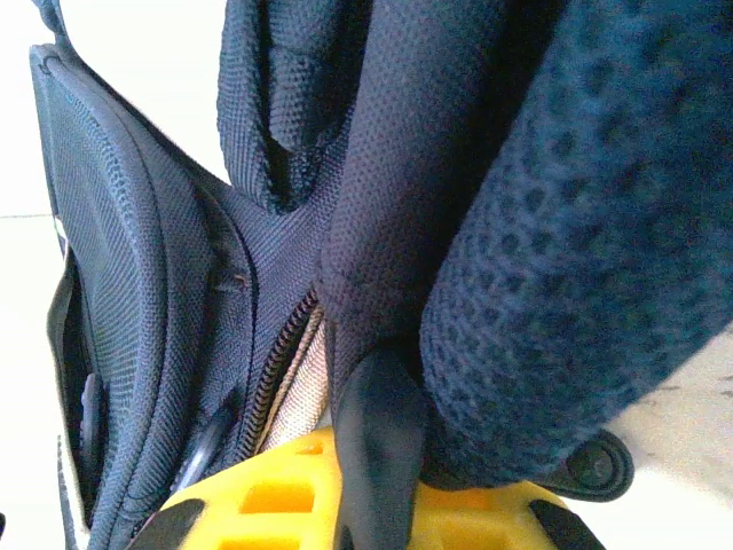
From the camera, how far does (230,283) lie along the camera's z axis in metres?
0.125

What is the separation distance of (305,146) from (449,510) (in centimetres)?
6.6

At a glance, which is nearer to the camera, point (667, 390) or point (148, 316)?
point (667, 390)

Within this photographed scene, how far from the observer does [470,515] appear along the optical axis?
6.1 centimetres

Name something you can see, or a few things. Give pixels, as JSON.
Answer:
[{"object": "bag", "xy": [138, 287]}]

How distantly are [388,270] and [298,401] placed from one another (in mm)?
50

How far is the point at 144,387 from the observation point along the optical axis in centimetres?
12.6

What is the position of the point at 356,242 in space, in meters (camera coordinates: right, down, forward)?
(-0.002, -0.006, 0.069)

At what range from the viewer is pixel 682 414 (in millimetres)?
78

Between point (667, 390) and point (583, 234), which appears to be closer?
point (583, 234)

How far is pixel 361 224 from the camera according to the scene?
0.068 meters

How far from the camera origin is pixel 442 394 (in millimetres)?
66

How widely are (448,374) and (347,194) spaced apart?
1.18 inches

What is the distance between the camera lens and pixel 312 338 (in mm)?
100

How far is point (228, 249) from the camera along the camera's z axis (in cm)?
12.5

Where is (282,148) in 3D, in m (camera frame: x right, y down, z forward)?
(-0.017, -0.026, 0.089)

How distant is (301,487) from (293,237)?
0.054 m

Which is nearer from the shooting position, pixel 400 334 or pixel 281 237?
pixel 400 334
